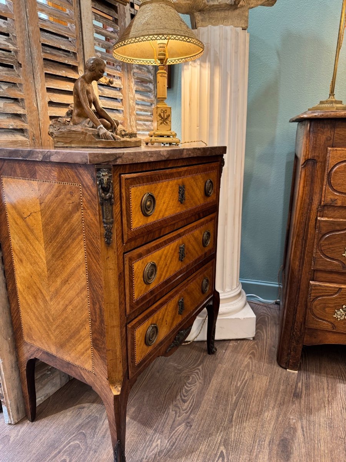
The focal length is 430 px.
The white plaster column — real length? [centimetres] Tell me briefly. Roughly 129 centimetres at its longest.
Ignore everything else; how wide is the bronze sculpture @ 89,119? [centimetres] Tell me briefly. 25 centimetres
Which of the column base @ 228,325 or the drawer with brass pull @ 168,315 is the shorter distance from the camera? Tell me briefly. The nearer one is the drawer with brass pull.
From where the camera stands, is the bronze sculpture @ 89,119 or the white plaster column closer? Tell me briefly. Should be the bronze sculpture.
